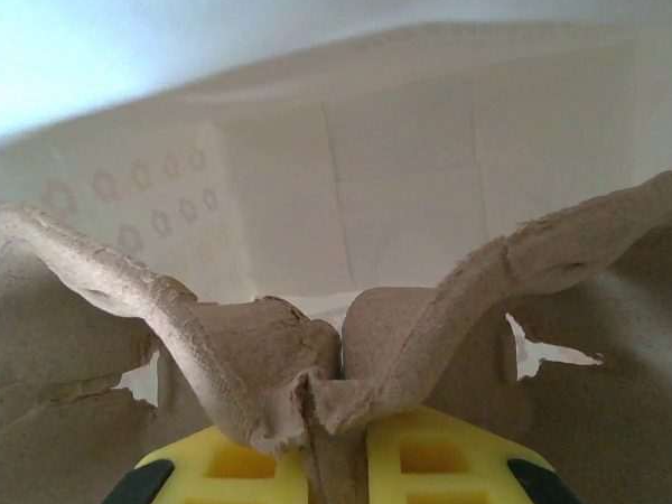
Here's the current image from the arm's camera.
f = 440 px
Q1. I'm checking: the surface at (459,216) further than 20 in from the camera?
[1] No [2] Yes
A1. 1

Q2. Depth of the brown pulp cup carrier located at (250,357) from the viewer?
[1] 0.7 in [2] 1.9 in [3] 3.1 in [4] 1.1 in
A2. 3

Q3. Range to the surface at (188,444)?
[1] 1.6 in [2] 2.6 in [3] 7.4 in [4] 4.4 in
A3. 2

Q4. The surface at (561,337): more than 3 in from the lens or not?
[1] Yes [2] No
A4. 1

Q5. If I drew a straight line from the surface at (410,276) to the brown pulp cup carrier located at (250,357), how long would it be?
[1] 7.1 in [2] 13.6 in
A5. 1

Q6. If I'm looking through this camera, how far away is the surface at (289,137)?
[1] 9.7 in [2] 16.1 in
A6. 1

